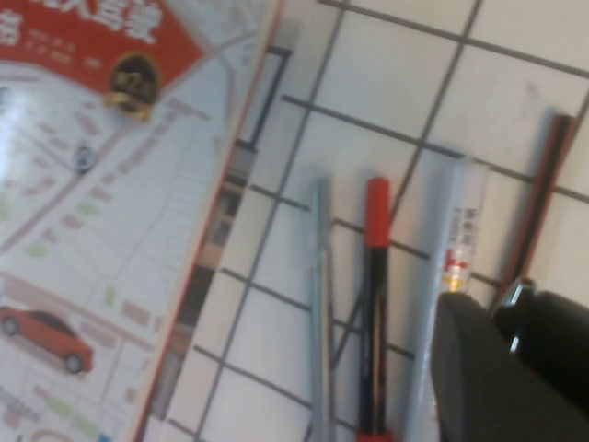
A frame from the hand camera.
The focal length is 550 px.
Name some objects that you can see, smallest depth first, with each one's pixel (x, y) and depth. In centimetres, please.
- dark red pencil: [560, 138], 19.4 cm
- white tube: [450, 267], 20.1 cm
- red and black pen: [372, 426], 22.2 cm
- silver metal rod: [320, 205], 22.4 cm
- book with map cover: [121, 121], 23.8 cm

